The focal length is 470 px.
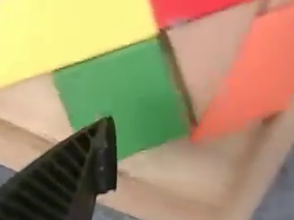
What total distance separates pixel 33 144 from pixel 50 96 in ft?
0.053

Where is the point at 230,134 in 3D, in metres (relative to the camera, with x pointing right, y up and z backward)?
(0.029, -0.008, -0.164)

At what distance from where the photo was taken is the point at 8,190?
0.320ft

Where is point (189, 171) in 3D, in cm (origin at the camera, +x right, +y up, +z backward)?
(1.5, -2.1, -16.9)

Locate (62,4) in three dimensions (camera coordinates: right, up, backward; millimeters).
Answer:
(-26, 32, -139)

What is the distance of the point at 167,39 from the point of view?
14.8 cm

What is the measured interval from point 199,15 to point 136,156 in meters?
0.054

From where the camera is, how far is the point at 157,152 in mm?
166

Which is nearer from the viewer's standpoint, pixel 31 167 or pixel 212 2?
pixel 31 167

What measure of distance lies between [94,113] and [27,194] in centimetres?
5.6

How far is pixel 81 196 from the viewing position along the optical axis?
10.4 centimetres

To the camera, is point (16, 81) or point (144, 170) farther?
point (144, 170)

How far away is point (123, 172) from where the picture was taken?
0.166 meters

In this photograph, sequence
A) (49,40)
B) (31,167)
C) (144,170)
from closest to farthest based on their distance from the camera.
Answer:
(31,167)
(49,40)
(144,170)

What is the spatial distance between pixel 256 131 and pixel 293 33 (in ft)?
0.118

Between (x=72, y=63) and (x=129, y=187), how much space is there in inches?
1.87

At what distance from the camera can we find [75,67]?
145 millimetres

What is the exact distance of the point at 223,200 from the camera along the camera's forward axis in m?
0.171

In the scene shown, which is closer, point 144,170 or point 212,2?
point 212,2

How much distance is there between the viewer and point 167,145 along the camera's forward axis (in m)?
0.165

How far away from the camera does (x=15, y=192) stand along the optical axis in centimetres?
9.7

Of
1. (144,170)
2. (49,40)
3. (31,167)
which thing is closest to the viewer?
(31,167)
